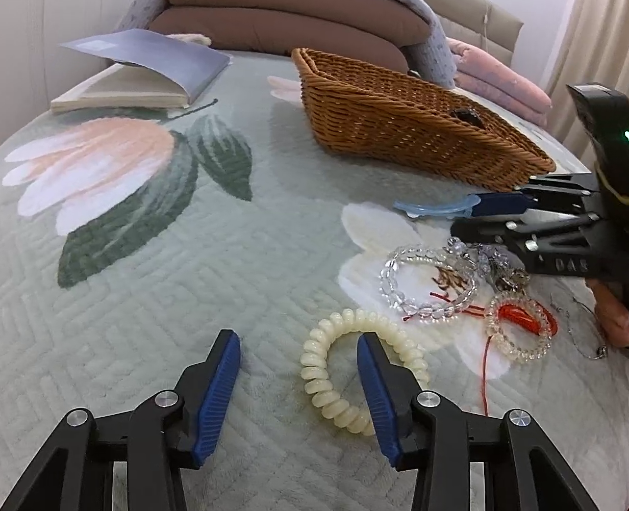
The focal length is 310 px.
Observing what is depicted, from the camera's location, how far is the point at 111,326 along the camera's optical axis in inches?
4.28

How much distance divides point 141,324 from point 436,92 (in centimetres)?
42.5

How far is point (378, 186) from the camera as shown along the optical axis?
0.774ft

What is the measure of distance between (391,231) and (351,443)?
0.437 ft

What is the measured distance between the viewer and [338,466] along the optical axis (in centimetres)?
9.4

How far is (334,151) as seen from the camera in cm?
25.9

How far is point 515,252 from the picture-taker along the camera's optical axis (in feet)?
0.571

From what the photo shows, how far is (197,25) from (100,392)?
2.312 feet

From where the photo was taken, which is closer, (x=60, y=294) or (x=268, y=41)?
(x=60, y=294)

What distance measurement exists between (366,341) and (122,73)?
16.61 inches

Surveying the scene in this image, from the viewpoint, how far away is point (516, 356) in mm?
147

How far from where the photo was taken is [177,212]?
0.166 meters

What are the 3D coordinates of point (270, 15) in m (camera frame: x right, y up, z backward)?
(-0.088, 0.520, -0.531)

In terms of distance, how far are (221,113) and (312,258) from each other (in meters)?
0.199

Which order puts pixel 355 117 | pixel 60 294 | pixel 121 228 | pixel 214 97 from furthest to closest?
pixel 214 97, pixel 355 117, pixel 121 228, pixel 60 294

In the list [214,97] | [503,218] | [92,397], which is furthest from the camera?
[214,97]

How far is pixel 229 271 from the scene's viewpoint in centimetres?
14.5

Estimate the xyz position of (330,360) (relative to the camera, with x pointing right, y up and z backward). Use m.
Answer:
(0.007, -0.043, -0.125)

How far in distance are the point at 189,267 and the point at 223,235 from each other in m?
0.028

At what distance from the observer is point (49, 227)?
0.133 metres

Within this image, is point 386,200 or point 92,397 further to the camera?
point 386,200

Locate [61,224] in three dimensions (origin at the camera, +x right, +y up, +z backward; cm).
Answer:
(-14.4, 1.8, -13.6)

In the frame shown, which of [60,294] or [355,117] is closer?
[60,294]
